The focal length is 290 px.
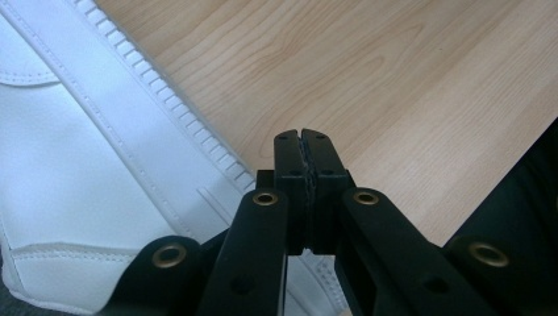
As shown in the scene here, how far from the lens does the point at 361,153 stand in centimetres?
20.7

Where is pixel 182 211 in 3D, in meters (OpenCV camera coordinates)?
(-0.064, 0.035, 0.189)

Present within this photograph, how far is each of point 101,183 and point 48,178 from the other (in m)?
0.037

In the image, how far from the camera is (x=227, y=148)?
0.642 feet

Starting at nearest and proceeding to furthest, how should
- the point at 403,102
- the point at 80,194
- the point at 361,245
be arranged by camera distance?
the point at 361,245 < the point at 80,194 < the point at 403,102

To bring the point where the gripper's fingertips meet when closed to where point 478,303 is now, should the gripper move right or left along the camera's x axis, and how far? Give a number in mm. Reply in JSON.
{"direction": "right", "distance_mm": 23}

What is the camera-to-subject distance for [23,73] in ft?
0.656

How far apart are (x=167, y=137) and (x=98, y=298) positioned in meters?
0.112

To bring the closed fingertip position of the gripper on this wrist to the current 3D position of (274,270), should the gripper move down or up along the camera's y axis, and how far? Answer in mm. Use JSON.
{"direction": "down", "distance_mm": 20}

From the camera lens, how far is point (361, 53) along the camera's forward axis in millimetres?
226

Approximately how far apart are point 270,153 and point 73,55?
15.6 cm

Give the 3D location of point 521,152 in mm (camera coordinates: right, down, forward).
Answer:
(184, -5, 214)

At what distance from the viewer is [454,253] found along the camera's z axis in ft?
0.200

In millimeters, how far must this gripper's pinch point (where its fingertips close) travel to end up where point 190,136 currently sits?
111

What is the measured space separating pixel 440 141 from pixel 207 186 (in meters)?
0.173

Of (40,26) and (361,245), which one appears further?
(40,26)

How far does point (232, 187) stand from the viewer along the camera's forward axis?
190 millimetres

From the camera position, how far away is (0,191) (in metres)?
0.190

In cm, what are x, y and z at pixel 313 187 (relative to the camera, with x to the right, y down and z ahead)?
(1.1, 0.9, 8.9)

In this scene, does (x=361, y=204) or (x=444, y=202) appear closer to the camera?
(x=361, y=204)

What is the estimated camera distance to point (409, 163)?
0.681 feet

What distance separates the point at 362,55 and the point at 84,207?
0.229 meters

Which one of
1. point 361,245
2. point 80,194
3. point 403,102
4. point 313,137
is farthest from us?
point 403,102

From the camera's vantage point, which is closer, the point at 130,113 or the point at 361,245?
the point at 361,245

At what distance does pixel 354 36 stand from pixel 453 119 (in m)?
0.100

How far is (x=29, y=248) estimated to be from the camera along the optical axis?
0.185 metres

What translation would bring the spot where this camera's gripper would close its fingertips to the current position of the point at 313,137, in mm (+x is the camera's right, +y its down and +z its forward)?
(5, -11, 10)
